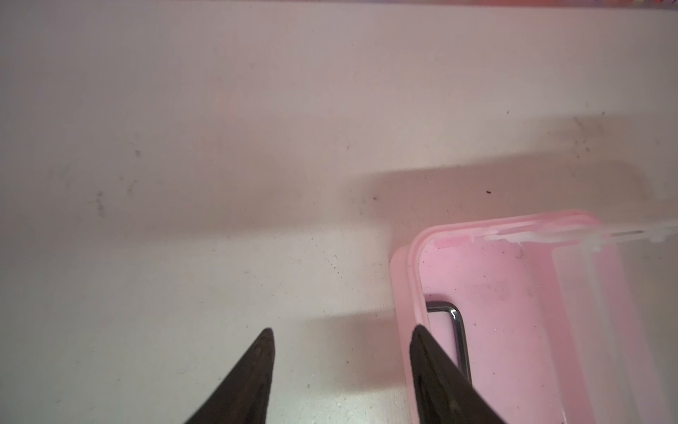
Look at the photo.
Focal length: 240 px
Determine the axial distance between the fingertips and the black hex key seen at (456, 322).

About 82 millimeters

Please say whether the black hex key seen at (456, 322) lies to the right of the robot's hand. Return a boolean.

True

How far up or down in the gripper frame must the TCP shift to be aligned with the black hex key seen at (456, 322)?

Down 91 millimeters

